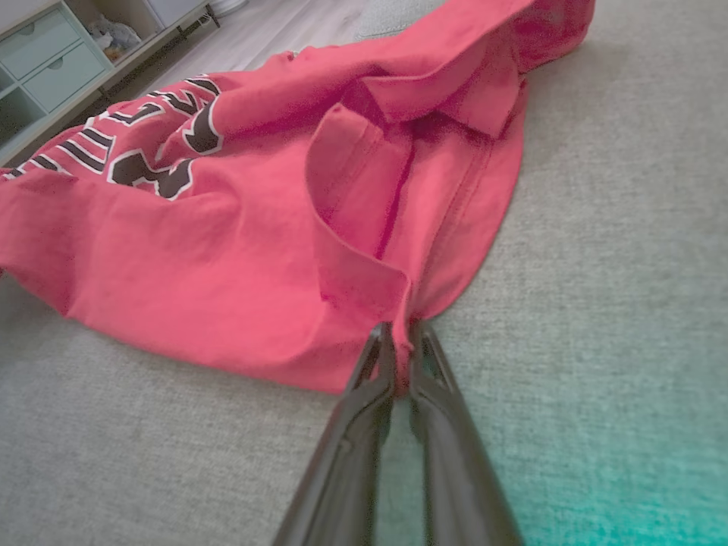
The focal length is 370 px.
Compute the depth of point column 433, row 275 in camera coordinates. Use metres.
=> 0.110 m
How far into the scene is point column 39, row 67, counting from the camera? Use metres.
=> 1.713 m
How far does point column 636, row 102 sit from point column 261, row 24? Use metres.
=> 2.612 m
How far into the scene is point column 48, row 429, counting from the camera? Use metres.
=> 0.140 m
